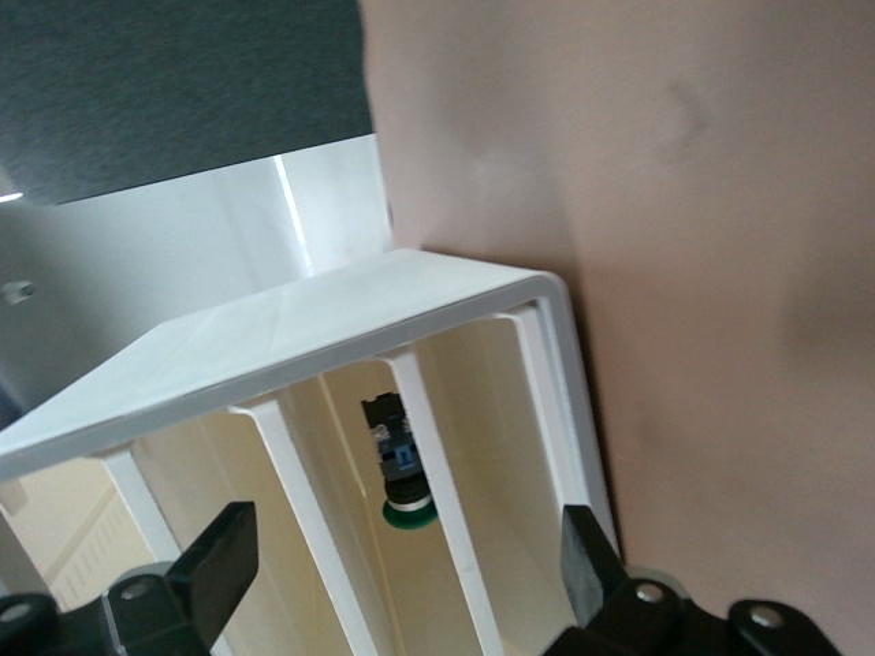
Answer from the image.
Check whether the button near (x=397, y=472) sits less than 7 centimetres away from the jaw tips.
nope
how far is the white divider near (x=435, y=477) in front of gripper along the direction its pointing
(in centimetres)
10.4 centimetres
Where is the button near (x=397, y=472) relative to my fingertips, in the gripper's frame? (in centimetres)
left 1.5 centimetres, down 2.8 centimetres, forward 13.5 centimetres
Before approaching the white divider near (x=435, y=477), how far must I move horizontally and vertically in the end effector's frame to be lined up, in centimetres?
right 0.7 centimetres, down 2.0 centimetres
